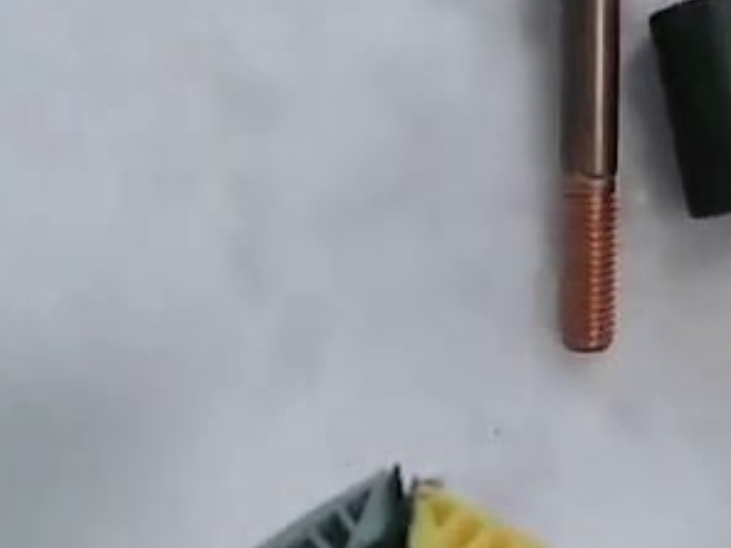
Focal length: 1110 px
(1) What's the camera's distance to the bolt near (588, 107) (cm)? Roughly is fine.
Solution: 18
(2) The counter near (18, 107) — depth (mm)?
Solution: 211
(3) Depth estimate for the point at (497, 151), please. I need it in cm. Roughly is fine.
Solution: 20
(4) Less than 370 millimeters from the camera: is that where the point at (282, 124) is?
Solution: Yep.
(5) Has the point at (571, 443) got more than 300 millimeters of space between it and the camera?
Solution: Nope.
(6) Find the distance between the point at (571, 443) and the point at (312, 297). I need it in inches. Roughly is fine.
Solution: 2
